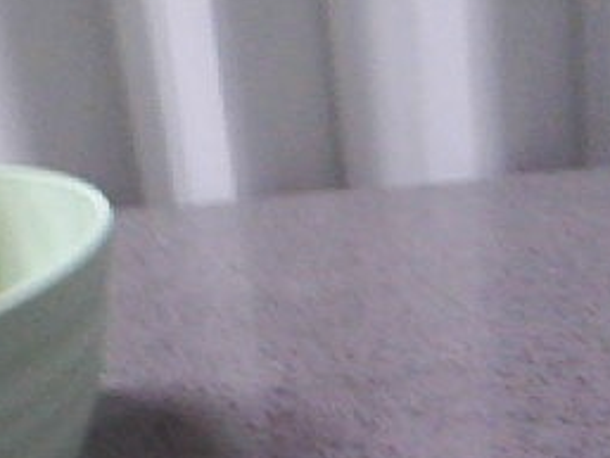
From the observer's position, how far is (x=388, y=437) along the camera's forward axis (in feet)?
1.21

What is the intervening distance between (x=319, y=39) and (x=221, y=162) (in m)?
0.09

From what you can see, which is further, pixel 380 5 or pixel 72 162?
pixel 72 162

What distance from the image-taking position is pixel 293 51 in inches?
26.66

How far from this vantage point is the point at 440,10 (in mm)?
652

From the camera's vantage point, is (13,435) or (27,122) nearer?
(13,435)

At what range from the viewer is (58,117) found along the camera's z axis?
0.70 m

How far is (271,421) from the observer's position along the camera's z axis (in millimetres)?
390

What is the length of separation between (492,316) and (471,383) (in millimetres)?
64

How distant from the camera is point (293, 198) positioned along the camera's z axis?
66.5 centimetres

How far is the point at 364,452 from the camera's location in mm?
362

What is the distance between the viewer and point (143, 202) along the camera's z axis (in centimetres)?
71.9

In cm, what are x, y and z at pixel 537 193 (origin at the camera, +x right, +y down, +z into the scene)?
(12.4, -1.9, 61.7)

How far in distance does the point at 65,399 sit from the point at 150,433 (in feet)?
0.40

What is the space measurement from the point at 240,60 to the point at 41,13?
11.8cm

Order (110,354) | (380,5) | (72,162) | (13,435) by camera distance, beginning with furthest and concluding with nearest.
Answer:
(72,162)
(380,5)
(110,354)
(13,435)

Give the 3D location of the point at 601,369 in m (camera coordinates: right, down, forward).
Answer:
(0.103, 0.049, 0.399)

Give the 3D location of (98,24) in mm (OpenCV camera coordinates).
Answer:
(-119, -117, 687)

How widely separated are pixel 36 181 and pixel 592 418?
7.35 inches

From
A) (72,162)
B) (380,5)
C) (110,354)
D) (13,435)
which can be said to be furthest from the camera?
(72,162)

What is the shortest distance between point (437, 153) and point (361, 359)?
0.27m

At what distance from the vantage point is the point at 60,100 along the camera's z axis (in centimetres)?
69.8
